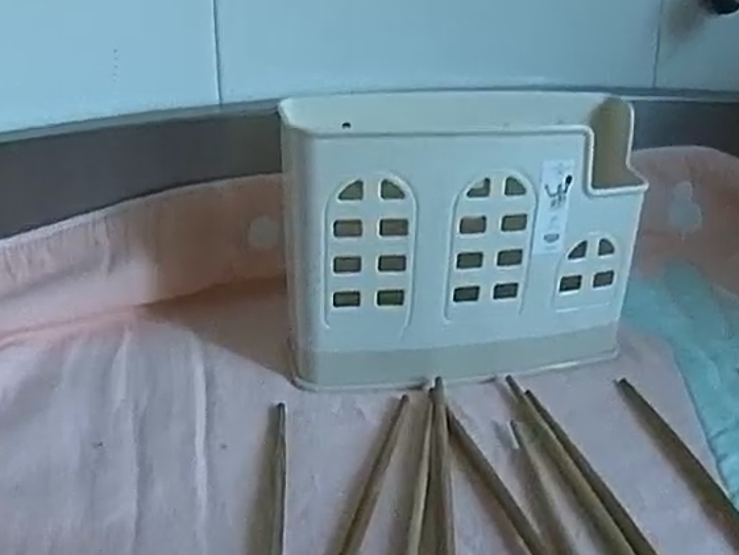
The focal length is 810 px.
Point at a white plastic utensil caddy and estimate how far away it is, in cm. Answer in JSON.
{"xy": [457, 230], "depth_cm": 38.7}
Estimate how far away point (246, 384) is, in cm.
43.4
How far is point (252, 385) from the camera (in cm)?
43.4
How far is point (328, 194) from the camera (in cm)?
37.2
